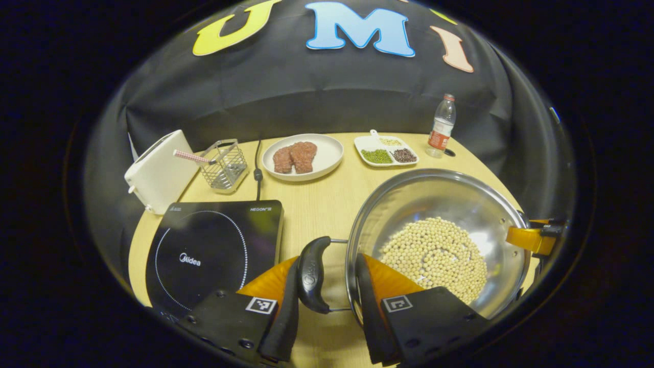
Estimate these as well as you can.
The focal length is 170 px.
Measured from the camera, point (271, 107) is forty-five centimetres away.
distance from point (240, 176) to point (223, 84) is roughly thirty-seven centimetres
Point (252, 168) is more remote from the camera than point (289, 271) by twenty-eight centimetres.
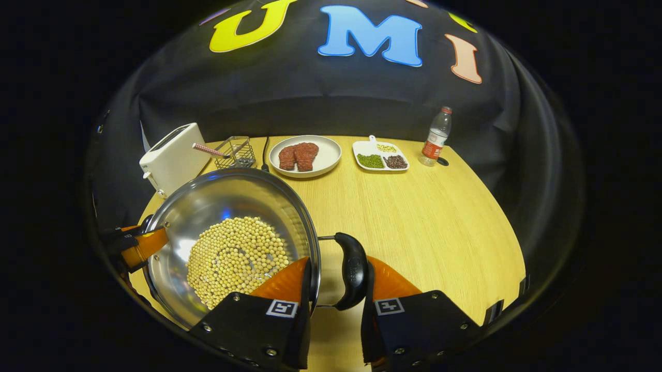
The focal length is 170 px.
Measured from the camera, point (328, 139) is fifty centimetres away.
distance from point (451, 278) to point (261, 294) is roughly thirty-two centimetres
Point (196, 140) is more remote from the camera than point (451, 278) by thirteen centimetres.
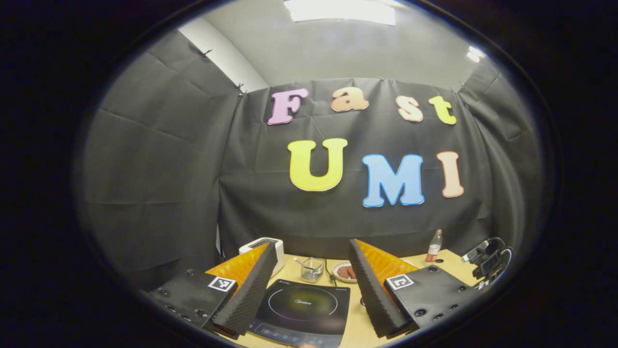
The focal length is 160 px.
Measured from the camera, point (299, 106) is one hundred two centimetres away.
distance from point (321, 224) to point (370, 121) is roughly seventy-nine centimetres
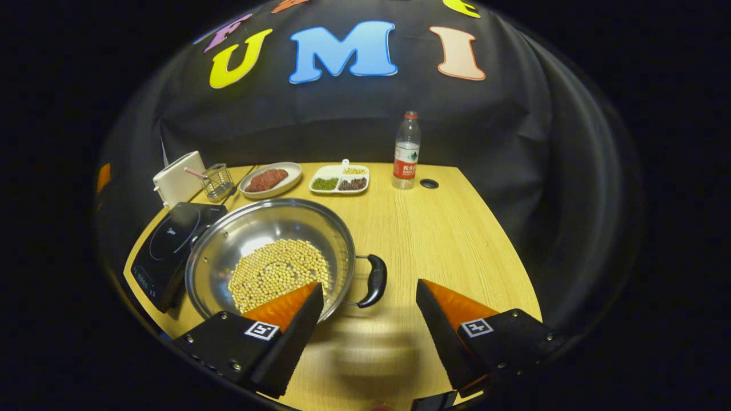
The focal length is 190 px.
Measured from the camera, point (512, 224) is fifty-eight centimetres away.
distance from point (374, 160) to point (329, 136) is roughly eighteen centimetres
